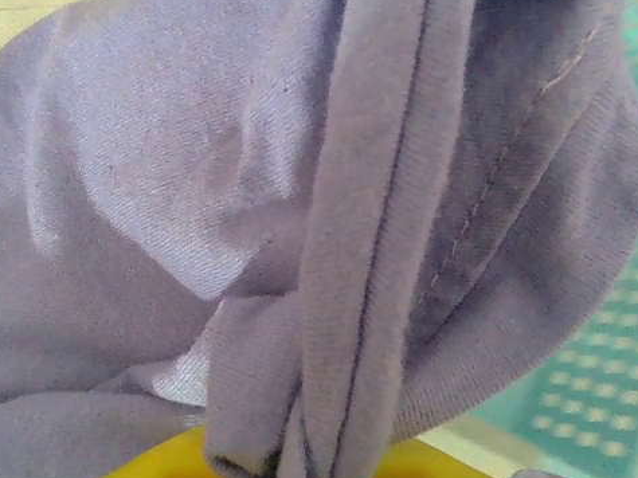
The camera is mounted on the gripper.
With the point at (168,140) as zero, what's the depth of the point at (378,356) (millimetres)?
About -34mm
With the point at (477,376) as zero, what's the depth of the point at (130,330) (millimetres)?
About 34mm
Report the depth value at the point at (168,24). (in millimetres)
About 95mm
